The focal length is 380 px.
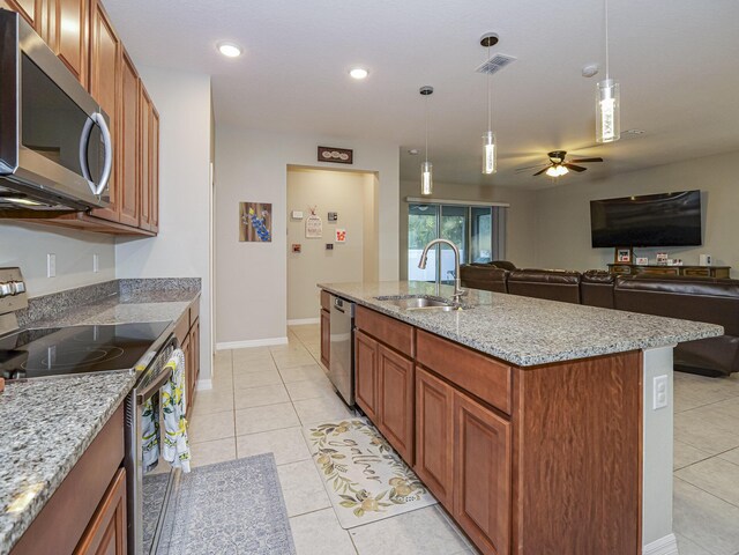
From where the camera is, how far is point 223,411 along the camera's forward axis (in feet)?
9.06

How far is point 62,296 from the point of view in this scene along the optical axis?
205cm

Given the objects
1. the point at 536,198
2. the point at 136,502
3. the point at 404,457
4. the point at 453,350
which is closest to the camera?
the point at 136,502

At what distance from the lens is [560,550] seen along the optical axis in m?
1.20

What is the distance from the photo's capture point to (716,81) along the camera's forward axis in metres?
3.40

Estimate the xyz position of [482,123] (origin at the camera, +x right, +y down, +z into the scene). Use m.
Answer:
(1.33, -1.82, 4.49)

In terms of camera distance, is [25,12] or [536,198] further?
[536,198]

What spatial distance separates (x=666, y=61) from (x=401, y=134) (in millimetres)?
2693

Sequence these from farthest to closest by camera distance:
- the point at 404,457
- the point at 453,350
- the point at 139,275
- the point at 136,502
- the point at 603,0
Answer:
the point at 139,275 → the point at 603,0 → the point at 404,457 → the point at 453,350 → the point at 136,502

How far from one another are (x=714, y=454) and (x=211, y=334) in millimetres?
3642

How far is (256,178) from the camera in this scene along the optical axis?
460 cm

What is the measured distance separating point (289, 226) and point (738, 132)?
6174mm

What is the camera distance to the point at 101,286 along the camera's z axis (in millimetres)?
2631

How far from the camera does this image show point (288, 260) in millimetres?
5961

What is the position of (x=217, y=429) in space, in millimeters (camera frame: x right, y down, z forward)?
(-988, 988, 2471)

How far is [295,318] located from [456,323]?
15.8ft

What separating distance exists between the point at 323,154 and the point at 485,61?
93.9 inches

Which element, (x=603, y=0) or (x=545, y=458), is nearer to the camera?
(x=545, y=458)

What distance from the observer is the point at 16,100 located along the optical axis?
0.86 meters

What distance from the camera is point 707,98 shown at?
3.80 m

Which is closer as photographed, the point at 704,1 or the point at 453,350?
the point at 453,350

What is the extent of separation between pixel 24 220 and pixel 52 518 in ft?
4.87

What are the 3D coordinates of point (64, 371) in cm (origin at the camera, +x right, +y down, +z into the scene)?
(-83, 26, 103)
